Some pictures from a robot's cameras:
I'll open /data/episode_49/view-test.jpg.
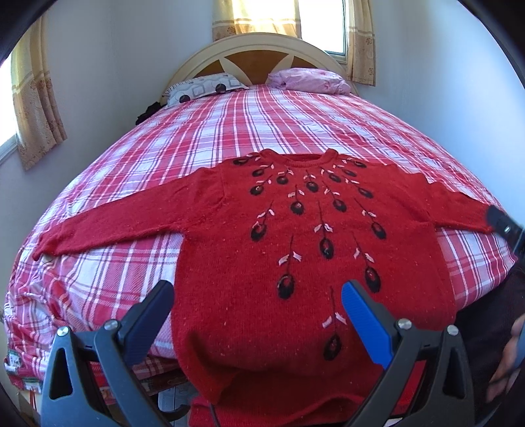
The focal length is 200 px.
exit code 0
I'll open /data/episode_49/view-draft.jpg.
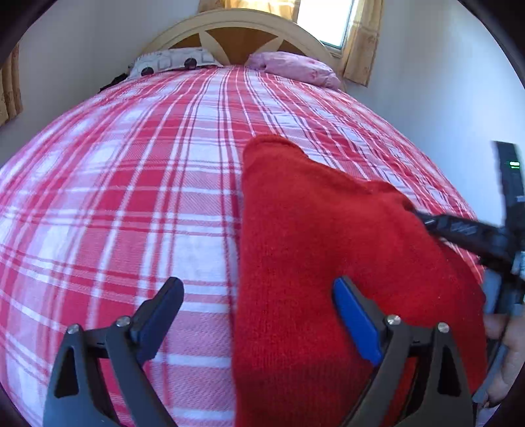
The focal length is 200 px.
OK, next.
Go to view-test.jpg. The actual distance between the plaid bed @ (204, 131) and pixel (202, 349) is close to fifty-five centimetres.
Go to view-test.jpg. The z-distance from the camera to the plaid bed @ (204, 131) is fifty-three centimetres.
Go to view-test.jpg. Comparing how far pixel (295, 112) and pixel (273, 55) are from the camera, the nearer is pixel (295, 112).
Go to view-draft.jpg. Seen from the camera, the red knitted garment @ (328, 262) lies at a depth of twelve centimetres.
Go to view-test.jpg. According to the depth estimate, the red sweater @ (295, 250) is twenty-one centimetres from the camera.
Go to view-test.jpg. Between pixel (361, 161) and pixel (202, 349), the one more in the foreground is pixel (202, 349).
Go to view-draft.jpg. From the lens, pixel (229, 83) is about fifty-nine centimetres away.
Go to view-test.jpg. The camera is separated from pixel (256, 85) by one hundred thirty-seven centimetres.
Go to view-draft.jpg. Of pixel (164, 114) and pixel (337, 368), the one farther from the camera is pixel (164, 114).
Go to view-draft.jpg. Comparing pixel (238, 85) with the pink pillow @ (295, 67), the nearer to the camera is pixel (238, 85).
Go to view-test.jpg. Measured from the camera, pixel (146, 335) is seven centimetres away.
